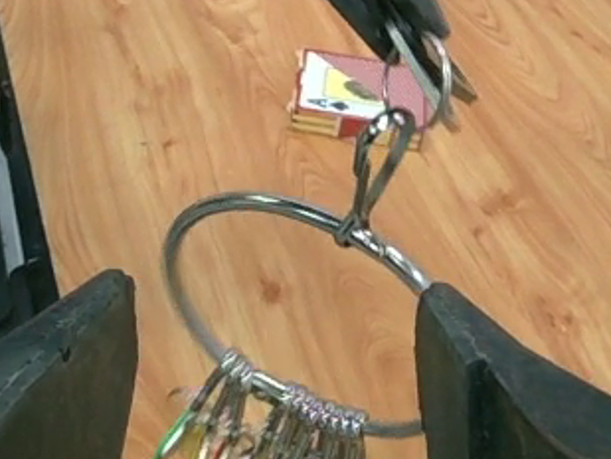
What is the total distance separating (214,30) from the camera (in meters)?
0.63

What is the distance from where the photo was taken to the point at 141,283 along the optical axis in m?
0.49

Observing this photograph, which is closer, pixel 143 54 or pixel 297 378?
pixel 297 378

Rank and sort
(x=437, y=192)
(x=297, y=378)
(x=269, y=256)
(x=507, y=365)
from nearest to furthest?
(x=507, y=365)
(x=297, y=378)
(x=269, y=256)
(x=437, y=192)

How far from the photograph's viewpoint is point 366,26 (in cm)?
15.1

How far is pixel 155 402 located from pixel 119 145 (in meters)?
0.18

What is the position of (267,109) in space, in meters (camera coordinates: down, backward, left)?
(-0.083, -0.587, 0.026)

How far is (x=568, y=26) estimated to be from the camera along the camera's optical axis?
68.7 centimetres

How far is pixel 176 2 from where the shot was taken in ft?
2.13

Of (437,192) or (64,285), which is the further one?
(437,192)

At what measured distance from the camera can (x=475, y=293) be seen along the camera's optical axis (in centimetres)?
51.1

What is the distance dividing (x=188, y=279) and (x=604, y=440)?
0.42 meters

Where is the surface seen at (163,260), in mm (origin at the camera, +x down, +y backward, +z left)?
(17, -490, 82)

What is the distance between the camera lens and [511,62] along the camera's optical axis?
652 millimetres

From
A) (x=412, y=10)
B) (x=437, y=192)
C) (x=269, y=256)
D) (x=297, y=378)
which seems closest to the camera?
(x=412, y=10)

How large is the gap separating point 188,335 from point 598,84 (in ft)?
1.25

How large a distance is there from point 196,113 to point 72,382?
483mm

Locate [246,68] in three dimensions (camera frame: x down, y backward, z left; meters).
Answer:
(-0.117, -0.612, 0.043)

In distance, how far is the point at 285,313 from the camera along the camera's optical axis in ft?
1.59

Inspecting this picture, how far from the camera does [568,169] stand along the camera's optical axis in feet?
1.93

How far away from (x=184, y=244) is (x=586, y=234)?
25.8 centimetres

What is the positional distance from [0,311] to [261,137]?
20.5cm

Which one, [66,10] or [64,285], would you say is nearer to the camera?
[64,285]
